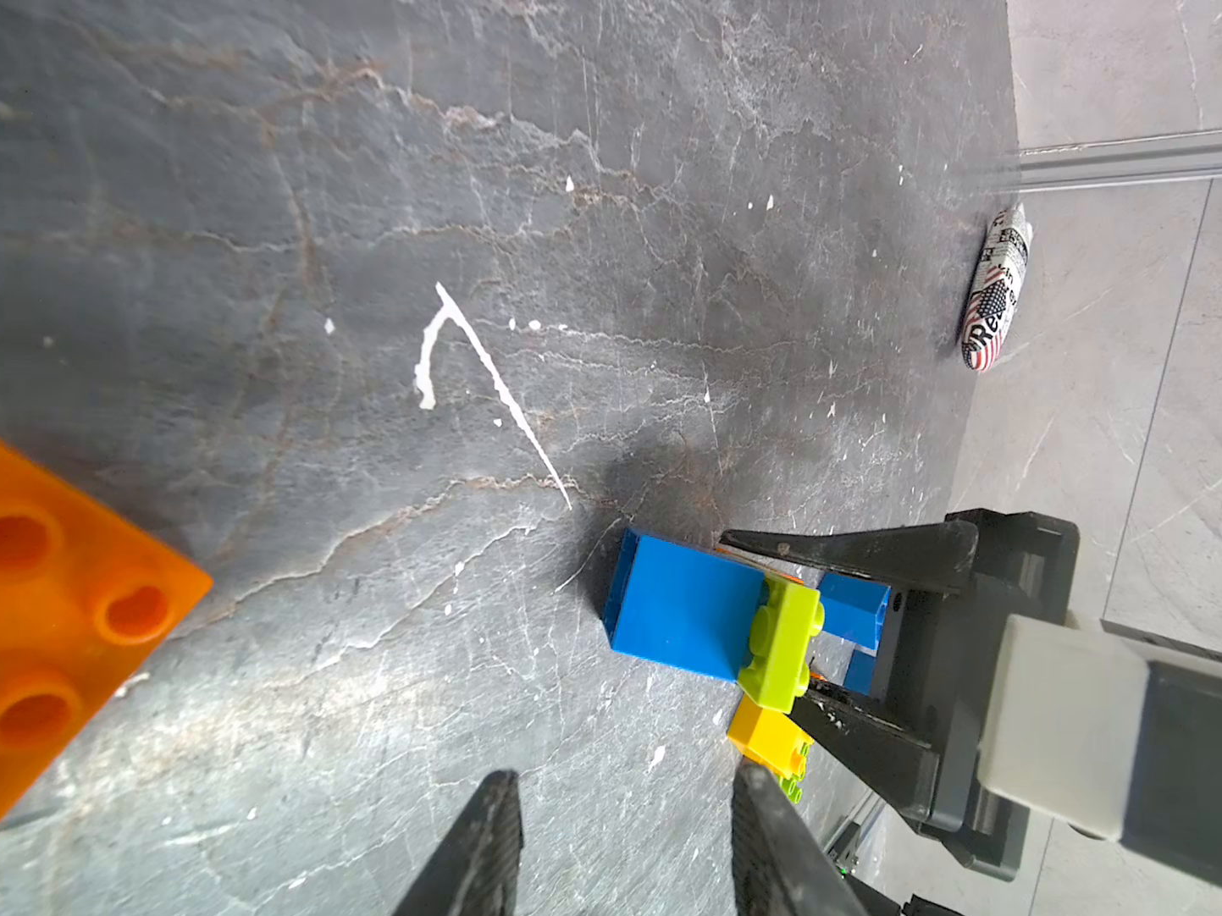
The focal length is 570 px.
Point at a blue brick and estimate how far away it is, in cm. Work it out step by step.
Position in the image: (681, 604)
Endpoints: (668, 664), (698, 550)
Apparent size = √((698 - 668)² + (664 - 550)²) = 118 px
True size ≈ 3.3 cm
Distance = focal length · true size / apparent size = 570 · 3.3 / 118 = 15.9 cm
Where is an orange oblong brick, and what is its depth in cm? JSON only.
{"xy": [3, 601], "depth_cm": 7.3}
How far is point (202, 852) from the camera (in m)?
0.106
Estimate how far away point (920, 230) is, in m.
0.390
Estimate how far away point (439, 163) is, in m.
0.116
